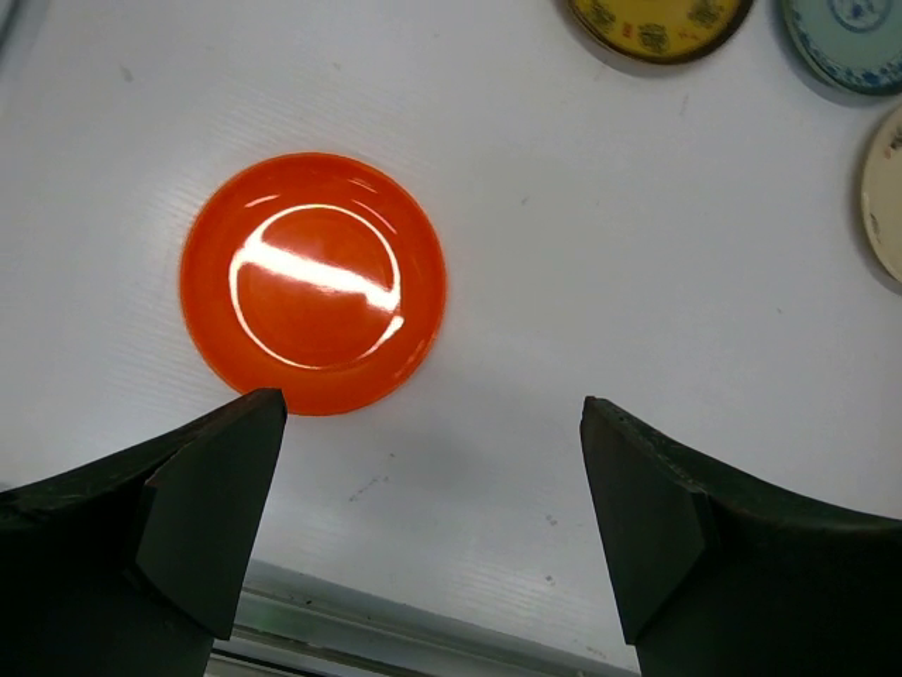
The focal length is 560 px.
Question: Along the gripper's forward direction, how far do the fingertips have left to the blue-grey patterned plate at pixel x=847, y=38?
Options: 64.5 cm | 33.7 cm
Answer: 33.7 cm

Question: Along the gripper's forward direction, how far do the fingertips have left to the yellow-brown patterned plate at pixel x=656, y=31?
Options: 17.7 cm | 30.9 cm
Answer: 30.9 cm

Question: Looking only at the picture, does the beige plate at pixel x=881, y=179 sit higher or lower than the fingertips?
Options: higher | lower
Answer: higher

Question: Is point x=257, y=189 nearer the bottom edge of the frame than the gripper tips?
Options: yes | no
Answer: no

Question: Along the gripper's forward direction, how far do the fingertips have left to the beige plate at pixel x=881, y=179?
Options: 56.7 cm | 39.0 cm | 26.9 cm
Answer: 26.9 cm

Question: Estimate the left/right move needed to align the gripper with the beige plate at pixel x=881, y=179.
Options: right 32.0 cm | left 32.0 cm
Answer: right 32.0 cm

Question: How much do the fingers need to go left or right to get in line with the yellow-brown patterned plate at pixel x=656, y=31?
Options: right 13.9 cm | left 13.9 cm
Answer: right 13.9 cm

